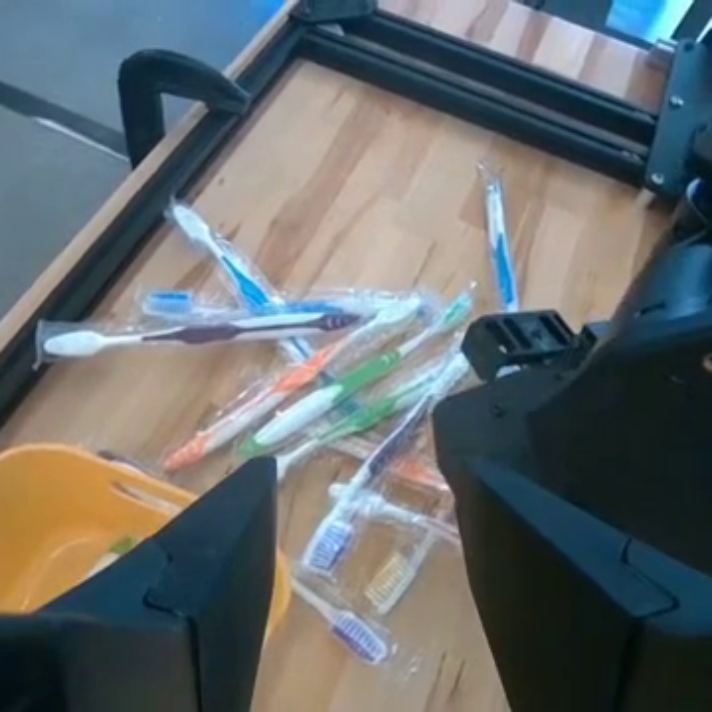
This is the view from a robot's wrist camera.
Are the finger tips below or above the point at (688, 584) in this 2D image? The finger tips appear above the point at (688, 584) in the 2D image.
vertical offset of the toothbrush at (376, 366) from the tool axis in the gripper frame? The gripper's vertical error to the toothbrush at (376, 366), expressed in its own frame, is 8.2 cm down.
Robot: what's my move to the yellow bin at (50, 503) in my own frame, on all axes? 14.0 cm to the left, 11.2 cm down and 16.7 cm forward to reach the yellow bin at (50, 503).
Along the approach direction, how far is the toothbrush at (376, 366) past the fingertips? 27.4 cm ahead.
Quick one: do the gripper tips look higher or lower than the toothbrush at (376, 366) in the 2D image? In the 2D image, the gripper tips appear lower than the toothbrush at (376, 366).
